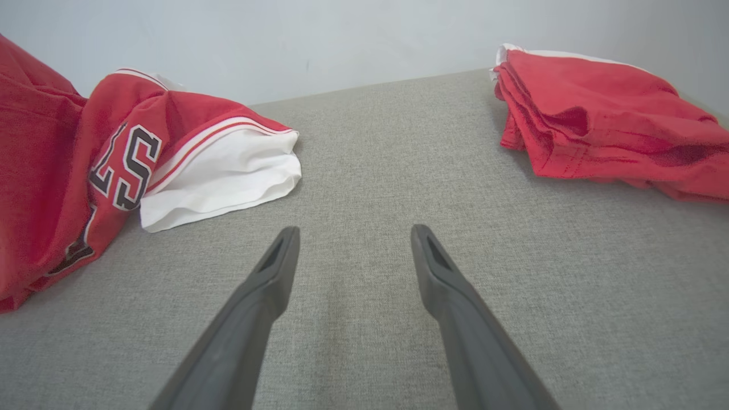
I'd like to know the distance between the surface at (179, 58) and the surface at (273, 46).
Roughly 18.4 cm in a straight line.
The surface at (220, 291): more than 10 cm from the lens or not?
yes
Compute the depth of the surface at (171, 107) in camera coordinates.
It's roughly 23.0 cm from the lens.
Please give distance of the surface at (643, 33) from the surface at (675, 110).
About 42.9 cm, straight-line.
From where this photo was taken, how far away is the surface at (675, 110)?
I'd say 20.6 cm.
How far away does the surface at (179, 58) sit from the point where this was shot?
50.6 cm.
